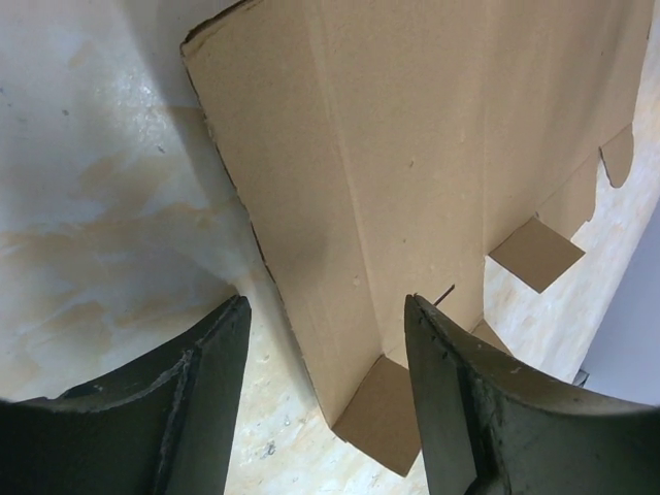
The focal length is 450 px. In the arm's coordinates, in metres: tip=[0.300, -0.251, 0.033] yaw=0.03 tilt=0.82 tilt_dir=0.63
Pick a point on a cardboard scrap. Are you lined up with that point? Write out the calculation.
Cardboard scrap: at (389, 139)
Where the gripper would land if lowered straight down: (298, 289)
Gap right in the image ≈ 0.045 m
Gap up in the image ≈ 0.047 m
Image right, in the arm's axes = (cos(yaw), sin(yaw)) = (cos(0.03), sin(0.03)) = (1.000, 0.030)
Image up, in the arm's axes = (-sin(yaw), cos(yaw)) = (-0.030, 1.000)
Move = gap right × image right + gap up × image up = 0.045 × (1.000, 0.030) + 0.047 × (-0.030, 1.000) = (0.044, 0.048) m
New position = tip + move = (0.300, -0.251) + (0.044, 0.048) = (0.344, -0.203) m
Distance to move = √(0.044² + 0.048²) = 0.065 m
Lined up (within 0.02 m)? 0.065 ≥ 0.02, so no
